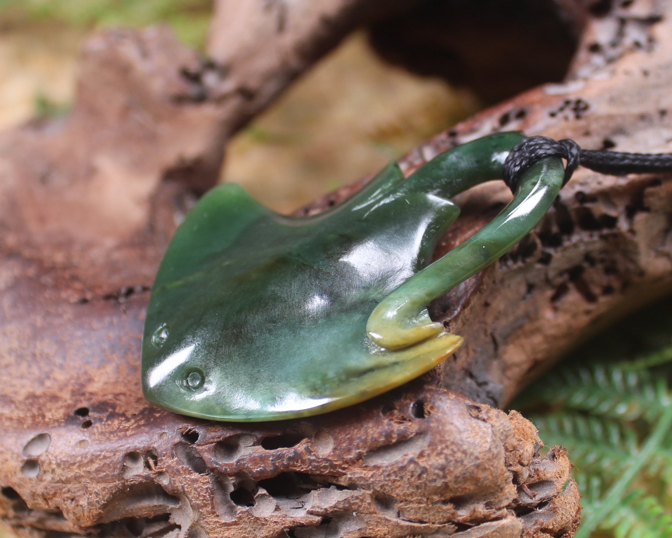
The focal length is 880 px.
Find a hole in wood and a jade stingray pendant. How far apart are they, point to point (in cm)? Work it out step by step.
Hole in wood: pixel (282, 441), depth ≈ 9.7 cm
Jade stingray pendant: pixel (323, 290), depth ≈ 9.7 cm
Offset across the image ≈ 1.7 cm
Depth offset = 9.7 - 9.7 = 0.0 cm
Distance = sqrt(offset across the image^2 + depth offset^2) = sqrt(1.7^2 + 0.0^2) = 1.7 cm
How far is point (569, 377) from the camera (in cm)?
13.7
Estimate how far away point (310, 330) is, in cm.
9.5
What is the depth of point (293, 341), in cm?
9.5
